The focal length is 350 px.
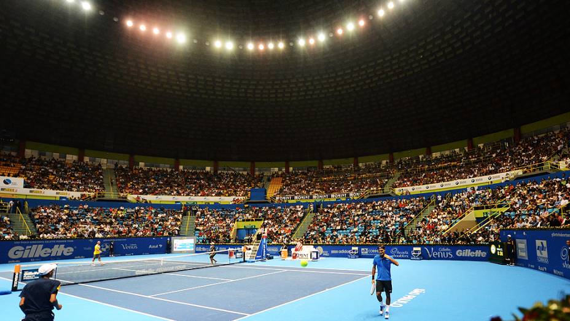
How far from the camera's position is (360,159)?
55188 millimetres

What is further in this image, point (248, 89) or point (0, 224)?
point (248, 89)

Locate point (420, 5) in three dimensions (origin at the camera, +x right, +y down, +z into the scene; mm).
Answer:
(12492, -14248, 32531)

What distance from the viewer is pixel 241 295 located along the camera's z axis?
14398 mm

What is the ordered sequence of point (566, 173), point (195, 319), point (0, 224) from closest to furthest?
point (195, 319)
point (566, 173)
point (0, 224)

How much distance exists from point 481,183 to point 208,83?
33667mm

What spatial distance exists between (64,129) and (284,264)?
113ft

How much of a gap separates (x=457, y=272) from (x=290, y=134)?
34.4 metres

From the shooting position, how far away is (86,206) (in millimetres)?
40938

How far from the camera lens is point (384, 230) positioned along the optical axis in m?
35.7

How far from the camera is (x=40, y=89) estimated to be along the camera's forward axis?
39062mm

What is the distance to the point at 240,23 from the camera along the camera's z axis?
40.7 meters

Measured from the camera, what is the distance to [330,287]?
1628 centimetres

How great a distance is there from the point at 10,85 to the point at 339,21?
117 ft

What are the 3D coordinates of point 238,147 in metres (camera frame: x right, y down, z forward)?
(-7.22, -2.03, 54.22)

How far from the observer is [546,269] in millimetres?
19047

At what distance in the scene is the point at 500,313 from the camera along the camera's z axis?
10570 mm

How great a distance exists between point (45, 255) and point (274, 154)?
1278 inches

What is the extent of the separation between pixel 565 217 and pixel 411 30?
21.9m

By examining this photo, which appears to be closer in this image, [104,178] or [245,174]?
[104,178]

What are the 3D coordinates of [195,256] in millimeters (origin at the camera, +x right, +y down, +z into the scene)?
(-10022, 10637, 39281)

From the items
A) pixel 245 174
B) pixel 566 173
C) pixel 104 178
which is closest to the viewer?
pixel 566 173

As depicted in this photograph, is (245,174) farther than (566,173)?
Yes
